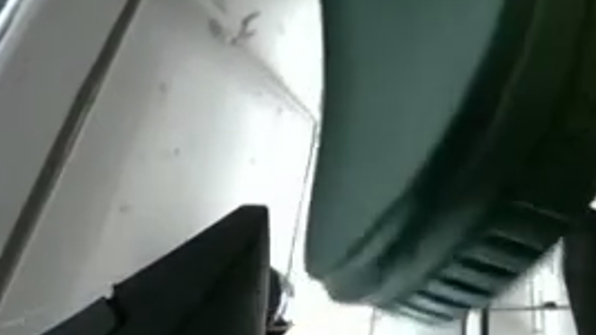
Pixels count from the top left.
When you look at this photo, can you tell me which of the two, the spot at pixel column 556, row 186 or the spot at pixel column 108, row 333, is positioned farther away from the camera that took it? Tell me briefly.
That would be the spot at pixel column 556, row 186.
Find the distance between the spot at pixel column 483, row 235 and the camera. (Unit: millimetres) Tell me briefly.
I'd estimate 101 millimetres.
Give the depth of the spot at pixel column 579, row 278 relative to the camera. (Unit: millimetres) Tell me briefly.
I'd estimate 98 millimetres.
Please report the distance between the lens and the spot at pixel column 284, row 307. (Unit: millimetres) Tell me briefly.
About 3049 millimetres.
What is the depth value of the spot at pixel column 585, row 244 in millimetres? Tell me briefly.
I'd estimate 102 millimetres.
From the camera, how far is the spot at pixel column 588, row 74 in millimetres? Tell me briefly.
Roughly 93 millimetres.
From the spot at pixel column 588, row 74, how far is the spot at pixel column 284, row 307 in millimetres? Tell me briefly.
About 3014 millimetres.
